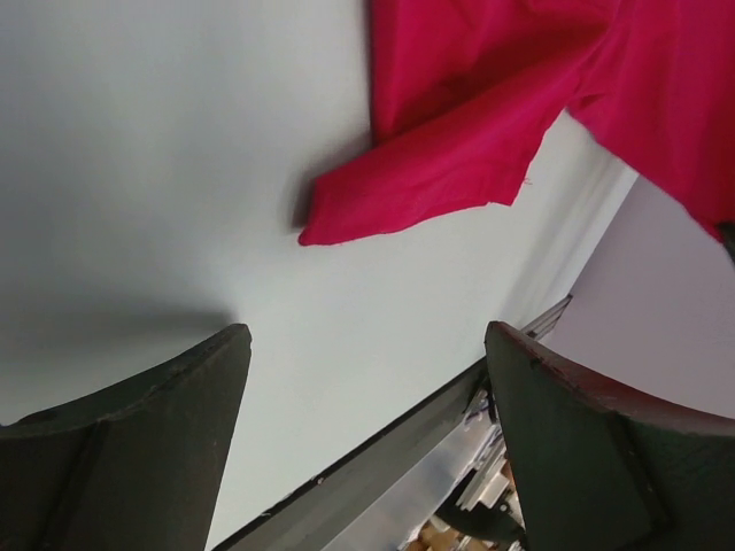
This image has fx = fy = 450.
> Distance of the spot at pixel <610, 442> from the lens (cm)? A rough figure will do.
7
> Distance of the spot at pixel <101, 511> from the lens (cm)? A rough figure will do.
7
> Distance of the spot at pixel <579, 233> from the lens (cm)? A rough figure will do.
57
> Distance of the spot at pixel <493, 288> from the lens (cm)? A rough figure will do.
38
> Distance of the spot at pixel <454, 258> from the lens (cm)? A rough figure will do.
28
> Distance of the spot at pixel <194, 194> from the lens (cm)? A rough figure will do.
11
